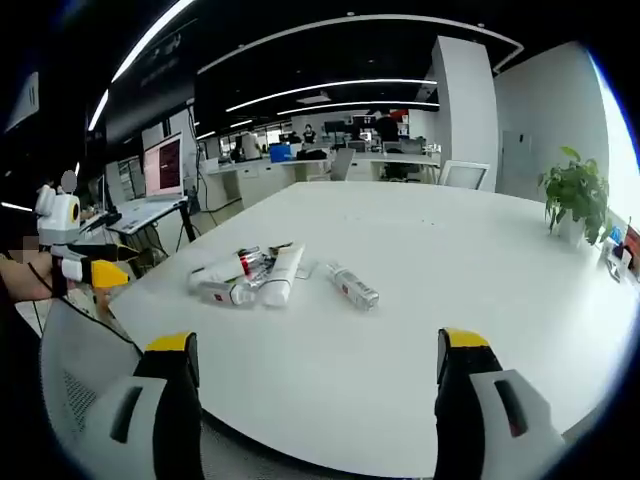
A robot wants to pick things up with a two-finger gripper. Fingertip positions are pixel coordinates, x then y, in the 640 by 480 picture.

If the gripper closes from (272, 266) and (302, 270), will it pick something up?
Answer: Yes

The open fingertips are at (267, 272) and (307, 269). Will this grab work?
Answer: Yes

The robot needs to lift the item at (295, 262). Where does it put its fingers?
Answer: [[265, 276], [306, 275]]

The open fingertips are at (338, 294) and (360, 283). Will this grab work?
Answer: Yes

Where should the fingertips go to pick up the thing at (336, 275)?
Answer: [[331, 297], [363, 279]]

